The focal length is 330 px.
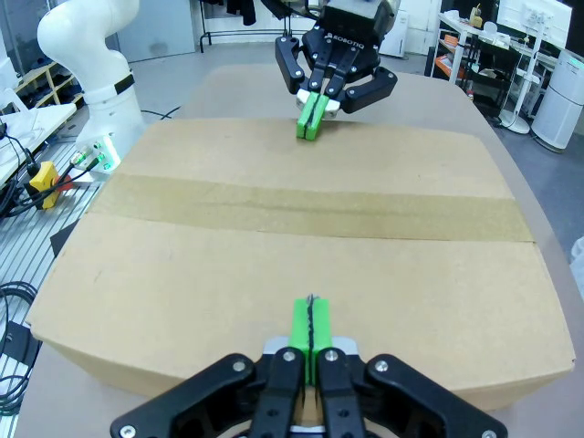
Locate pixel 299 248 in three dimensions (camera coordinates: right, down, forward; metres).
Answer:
(0.004, 0.014, 0.201)

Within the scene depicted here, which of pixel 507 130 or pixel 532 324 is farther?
pixel 507 130

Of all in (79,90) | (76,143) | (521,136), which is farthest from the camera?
(79,90)

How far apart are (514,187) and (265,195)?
39.2 cm

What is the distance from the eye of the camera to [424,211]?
0.735 feet

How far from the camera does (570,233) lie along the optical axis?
4.983 feet

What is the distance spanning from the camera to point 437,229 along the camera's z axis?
21.1 centimetres

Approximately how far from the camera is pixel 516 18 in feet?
5.824

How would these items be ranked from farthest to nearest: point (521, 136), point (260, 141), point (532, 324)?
point (521, 136)
point (260, 141)
point (532, 324)

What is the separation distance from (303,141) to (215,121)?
9.7 centimetres

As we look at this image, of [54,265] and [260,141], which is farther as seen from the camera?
[260,141]

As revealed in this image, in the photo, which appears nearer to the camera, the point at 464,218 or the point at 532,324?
the point at 532,324

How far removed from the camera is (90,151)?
61.3 cm

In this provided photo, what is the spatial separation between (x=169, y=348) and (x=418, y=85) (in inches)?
27.86

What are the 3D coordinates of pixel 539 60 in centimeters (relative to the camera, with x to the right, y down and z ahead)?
(230.7, -155.1, 211.9)

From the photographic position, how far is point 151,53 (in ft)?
11.014

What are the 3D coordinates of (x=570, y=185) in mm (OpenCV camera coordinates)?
(2156, -318, 1852)

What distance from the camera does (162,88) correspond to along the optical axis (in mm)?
2667

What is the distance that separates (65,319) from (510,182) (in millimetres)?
548

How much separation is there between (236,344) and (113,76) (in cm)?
60.7

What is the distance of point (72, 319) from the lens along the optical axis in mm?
154

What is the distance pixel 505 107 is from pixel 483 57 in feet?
1.973

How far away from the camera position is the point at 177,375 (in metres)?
0.144
